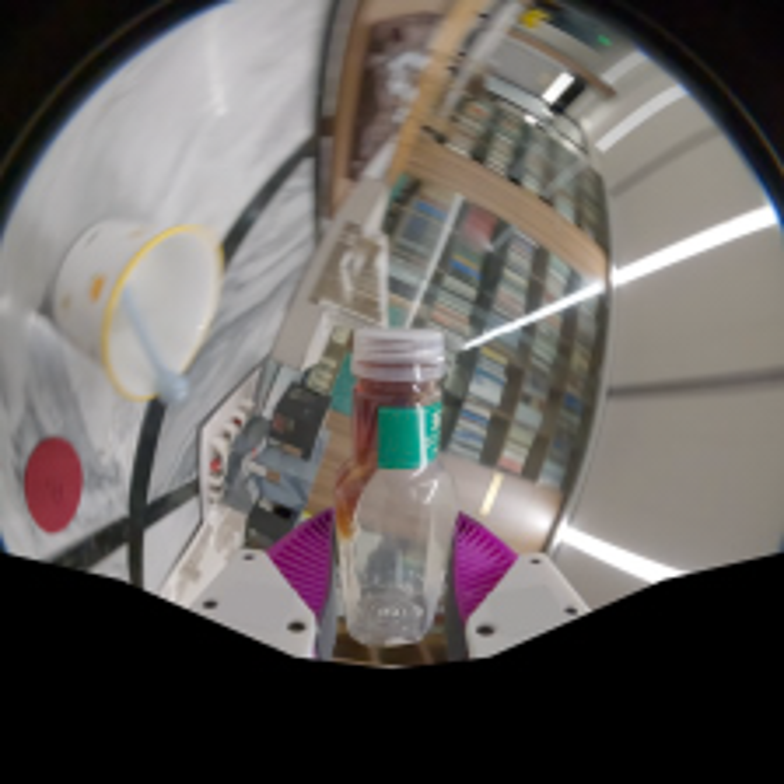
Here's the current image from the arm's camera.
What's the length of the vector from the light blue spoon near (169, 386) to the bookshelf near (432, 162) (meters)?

about 3.229 meters

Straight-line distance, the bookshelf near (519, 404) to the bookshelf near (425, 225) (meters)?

about 1.731 meters

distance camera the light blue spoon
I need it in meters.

about 0.139 meters

